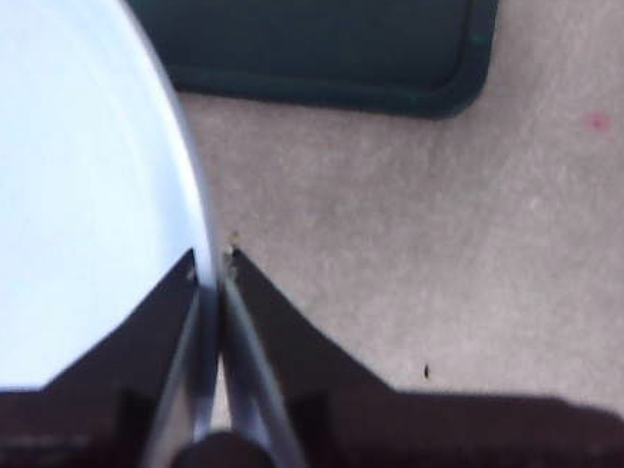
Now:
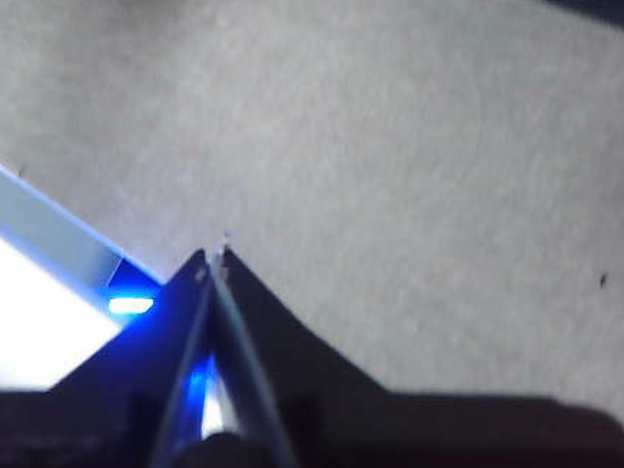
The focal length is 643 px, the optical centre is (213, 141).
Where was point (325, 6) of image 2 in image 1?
hidden
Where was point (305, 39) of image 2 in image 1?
hidden
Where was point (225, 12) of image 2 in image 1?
hidden
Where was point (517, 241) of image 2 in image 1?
hidden
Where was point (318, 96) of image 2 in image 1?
hidden
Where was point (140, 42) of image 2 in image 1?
out of view
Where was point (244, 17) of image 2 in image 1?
hidden
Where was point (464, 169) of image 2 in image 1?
hidden
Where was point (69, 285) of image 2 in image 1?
out of view
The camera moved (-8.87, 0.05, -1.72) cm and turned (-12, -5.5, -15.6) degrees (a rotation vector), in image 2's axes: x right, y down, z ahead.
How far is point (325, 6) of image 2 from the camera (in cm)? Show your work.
Match in image 1: hidden, so can't triangulate
Estimated depth ~ 37.9 cm
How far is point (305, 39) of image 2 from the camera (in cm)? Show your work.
Match in image 1: hidden, so can't triangulate
Estimated depth ~ 38.1 cm
